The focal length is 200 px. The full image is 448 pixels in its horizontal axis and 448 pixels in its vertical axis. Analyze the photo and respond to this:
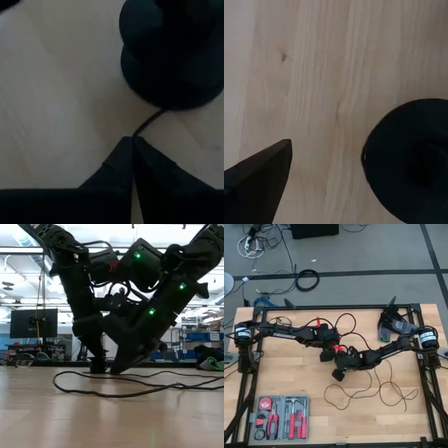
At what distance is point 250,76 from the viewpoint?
0.604ft

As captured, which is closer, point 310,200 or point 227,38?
point 310,200

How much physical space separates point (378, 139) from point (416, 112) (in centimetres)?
3.0

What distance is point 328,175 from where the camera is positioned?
16.0 cm

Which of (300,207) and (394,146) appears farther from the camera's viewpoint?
(300,207)

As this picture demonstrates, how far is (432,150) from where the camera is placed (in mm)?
94

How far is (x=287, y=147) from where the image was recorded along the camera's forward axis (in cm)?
9.9

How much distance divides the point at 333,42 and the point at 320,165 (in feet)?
0.33

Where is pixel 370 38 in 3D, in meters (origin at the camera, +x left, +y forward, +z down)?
(-0.026, 0.151, -0.055)

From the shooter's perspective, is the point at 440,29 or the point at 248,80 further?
the point at 248,80

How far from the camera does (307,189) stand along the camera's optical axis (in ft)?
0.54

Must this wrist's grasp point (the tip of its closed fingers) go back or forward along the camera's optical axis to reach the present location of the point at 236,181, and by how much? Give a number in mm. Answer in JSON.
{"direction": "back", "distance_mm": 47}

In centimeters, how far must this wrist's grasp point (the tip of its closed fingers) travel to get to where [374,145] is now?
3.0

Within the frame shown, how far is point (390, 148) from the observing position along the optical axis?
0.431ft

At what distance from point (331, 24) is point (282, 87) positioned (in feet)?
0.22

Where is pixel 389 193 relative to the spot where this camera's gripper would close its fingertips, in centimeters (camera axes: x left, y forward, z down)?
(-2.2, 1.9, 3.3)

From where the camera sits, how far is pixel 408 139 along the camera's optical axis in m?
0.13

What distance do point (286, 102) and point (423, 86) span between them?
0.11m

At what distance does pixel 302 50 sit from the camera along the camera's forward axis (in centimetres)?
16.8

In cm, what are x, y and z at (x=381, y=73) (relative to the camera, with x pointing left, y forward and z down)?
(-3.4, 14.8, -2.8)

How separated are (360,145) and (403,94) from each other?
1.90 inches

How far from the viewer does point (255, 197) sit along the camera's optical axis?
6.9 centimetres

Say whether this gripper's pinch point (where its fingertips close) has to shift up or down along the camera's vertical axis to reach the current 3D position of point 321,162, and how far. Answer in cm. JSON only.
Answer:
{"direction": "down", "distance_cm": 2.0}

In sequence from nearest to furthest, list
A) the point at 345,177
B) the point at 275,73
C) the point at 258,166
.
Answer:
1. the point at 258,166
2. the point at 345,177
3. the point at 275,73

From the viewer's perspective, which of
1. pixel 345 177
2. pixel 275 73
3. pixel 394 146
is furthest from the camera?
pixel 275 73

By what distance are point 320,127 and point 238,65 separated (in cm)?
9.9

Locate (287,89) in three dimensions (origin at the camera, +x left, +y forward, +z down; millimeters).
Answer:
(41, 172, -19)
